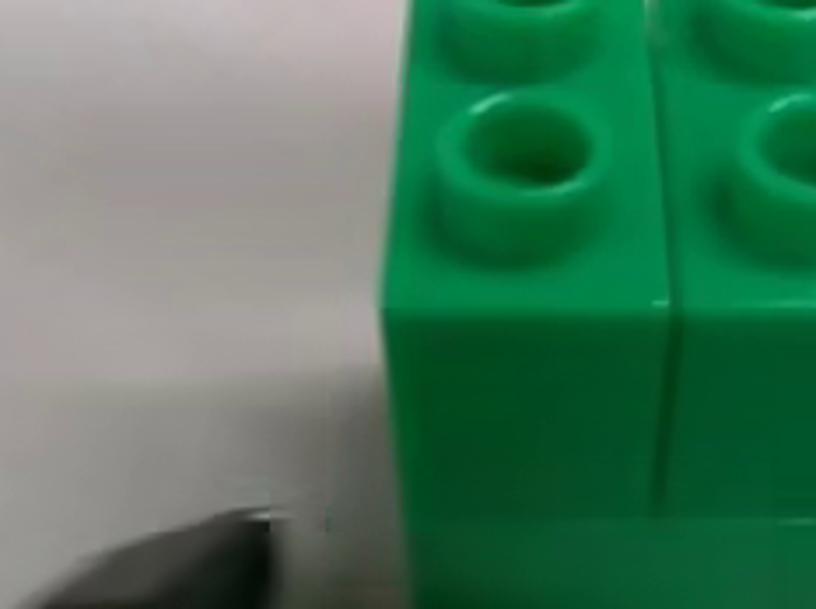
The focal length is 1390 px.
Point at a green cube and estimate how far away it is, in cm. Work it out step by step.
Pixel: (530, 292)
Endpoints: (390, 227), (663, 227)
Size in pixels = 663 - 390 = 273 px
Actual size ≈ 1.5 cm
Distance = focal length × actual size / size in pixels = 1390 × 1.5 / 273 = 7.6 cm
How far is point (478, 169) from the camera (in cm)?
8.2
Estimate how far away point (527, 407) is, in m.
0.08
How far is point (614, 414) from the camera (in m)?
0.08
